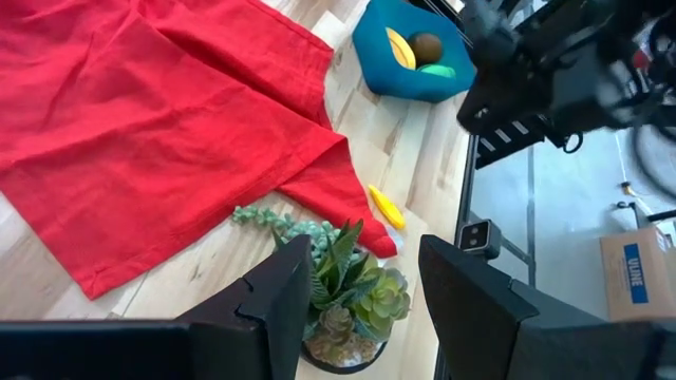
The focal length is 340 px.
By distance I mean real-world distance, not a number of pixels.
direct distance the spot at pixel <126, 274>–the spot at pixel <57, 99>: 0.15 metres
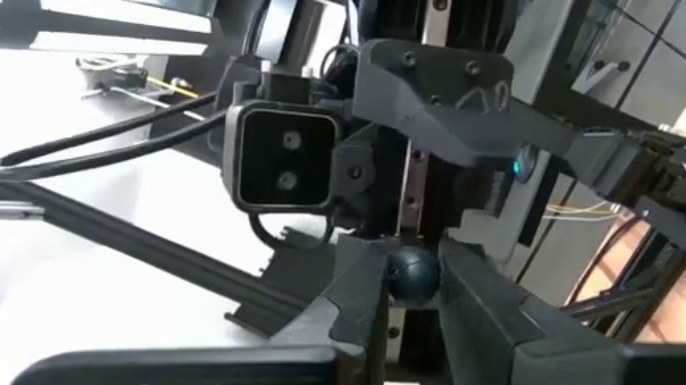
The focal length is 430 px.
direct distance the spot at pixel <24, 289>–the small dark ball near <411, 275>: 3.58 metres
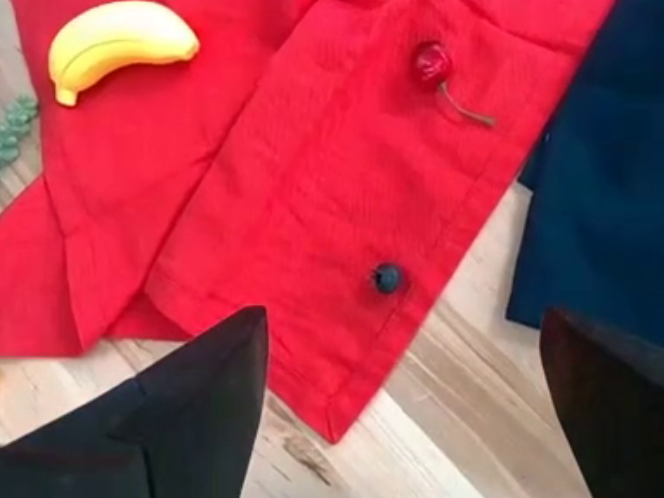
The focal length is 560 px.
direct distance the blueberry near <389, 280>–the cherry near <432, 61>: 0.11 metres
